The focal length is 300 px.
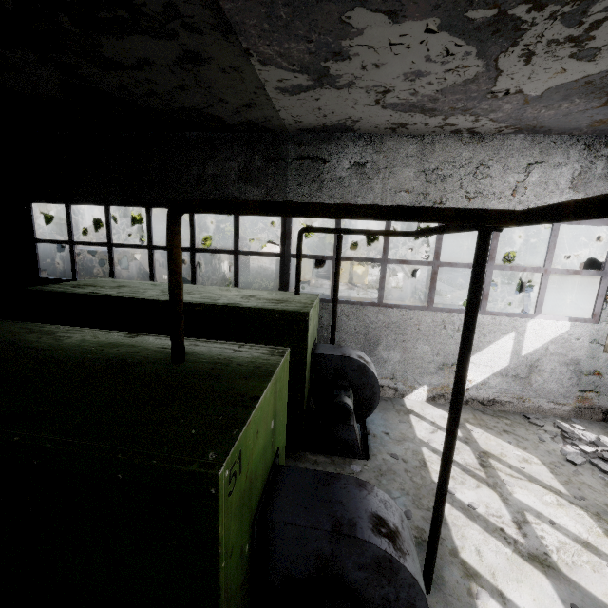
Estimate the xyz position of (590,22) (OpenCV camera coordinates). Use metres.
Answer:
(3.34, -3.28, 3.54)

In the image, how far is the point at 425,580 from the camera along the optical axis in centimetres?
379

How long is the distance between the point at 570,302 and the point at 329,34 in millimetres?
9963

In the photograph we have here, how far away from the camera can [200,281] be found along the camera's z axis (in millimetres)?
22750

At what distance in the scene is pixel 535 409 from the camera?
8180 mm

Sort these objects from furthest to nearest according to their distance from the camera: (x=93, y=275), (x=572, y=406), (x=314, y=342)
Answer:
(x=93, y=275)
(x=572, y=406)
(x=314, y=342)

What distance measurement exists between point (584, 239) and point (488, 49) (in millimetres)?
7550

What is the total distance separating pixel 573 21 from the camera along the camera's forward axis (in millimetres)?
3541

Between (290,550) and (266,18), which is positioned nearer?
(290,550)

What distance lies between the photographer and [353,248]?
98.6 feet

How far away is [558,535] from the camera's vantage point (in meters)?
4.70

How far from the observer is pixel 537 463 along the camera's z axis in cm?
629

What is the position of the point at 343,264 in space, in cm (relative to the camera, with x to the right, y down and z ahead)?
(396, -396, 3052)

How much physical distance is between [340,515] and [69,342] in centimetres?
336

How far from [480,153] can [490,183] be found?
75cm

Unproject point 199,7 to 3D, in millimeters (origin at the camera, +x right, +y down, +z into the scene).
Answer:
(-1250, -3536, 3621)

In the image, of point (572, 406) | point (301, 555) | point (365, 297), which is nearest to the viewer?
point (301, 555)

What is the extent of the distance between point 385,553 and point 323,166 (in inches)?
301

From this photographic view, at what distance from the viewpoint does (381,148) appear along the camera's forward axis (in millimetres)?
7480

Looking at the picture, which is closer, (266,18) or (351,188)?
(266,18)

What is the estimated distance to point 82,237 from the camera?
20250 millimetres

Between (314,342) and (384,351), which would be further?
(384,351)

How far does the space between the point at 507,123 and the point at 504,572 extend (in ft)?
26.3
